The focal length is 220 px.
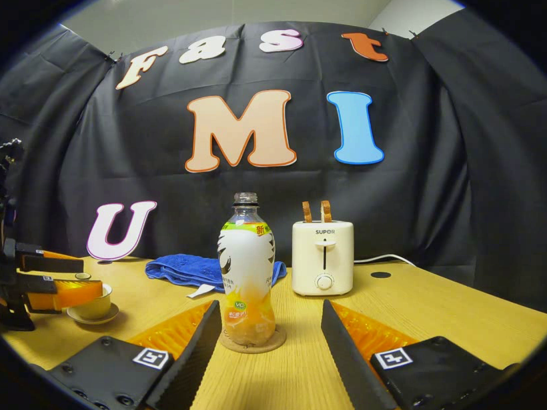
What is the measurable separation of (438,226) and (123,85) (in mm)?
1552

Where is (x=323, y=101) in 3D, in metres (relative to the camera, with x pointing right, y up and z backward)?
(0.173, 0.412, -0.648)

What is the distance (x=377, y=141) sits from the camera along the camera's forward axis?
62.9 centimetres

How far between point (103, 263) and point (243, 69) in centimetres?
98.4

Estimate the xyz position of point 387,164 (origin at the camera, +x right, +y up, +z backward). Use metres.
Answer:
(0.377, 0.156, -0.623)

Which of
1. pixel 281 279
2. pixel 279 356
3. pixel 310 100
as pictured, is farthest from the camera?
pixel 310 100

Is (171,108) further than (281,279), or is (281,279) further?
(171,108)

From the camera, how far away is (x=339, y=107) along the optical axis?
64.2 cm

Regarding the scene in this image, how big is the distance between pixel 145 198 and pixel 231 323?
0.653 metres

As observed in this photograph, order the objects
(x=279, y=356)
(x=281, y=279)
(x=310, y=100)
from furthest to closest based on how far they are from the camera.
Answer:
(x=310, y=100) → (x=281, y=279) → (x=279, y=356)

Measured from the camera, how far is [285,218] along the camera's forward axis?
0.667 meters

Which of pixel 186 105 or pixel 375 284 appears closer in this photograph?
pixel 375 284

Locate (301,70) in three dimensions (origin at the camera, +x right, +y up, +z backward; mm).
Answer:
(103, 584, -657)

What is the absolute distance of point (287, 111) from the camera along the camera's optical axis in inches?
25.91

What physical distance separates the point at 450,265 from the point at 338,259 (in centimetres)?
59.5

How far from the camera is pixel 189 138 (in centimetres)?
67.8

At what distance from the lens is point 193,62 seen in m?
0.695

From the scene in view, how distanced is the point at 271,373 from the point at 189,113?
846 millimetres

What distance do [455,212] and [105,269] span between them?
1.232 metres

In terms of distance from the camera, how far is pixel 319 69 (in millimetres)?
649

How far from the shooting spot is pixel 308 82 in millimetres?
653

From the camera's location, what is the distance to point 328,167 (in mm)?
650
